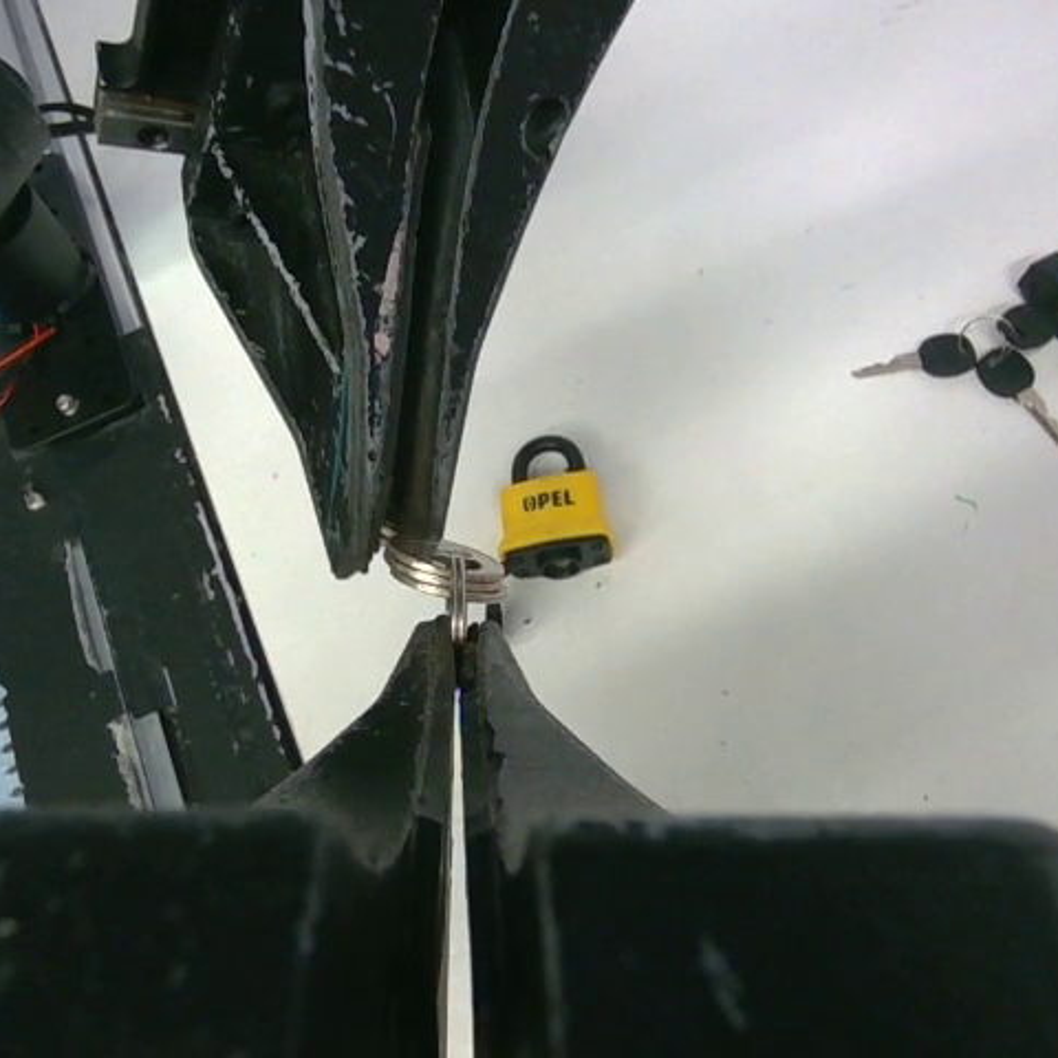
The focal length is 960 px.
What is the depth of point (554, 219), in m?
0.50
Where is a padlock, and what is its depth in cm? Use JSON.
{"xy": [554, 527], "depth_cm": 40.1}
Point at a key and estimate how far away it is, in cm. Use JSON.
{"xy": [1001, 369], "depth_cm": 42.9}
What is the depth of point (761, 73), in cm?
52.4
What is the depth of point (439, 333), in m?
0.16
